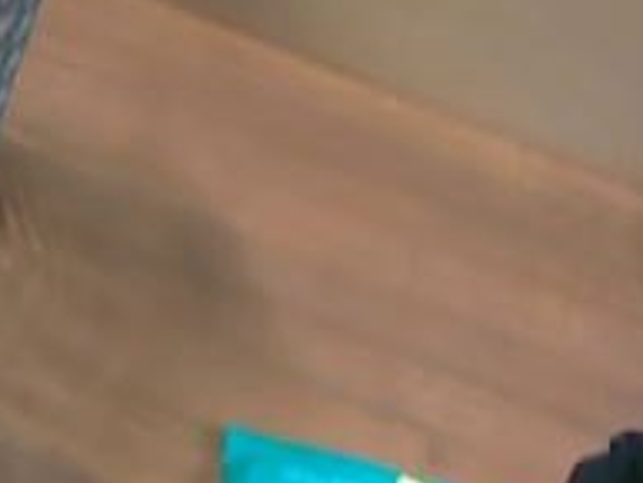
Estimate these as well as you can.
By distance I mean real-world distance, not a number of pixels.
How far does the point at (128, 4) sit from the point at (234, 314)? 28.2 cm
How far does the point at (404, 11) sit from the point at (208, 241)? 23.2 cm
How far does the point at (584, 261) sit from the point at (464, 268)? 8.7 cm
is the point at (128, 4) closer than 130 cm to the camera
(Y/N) Y
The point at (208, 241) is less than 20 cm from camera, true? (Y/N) N
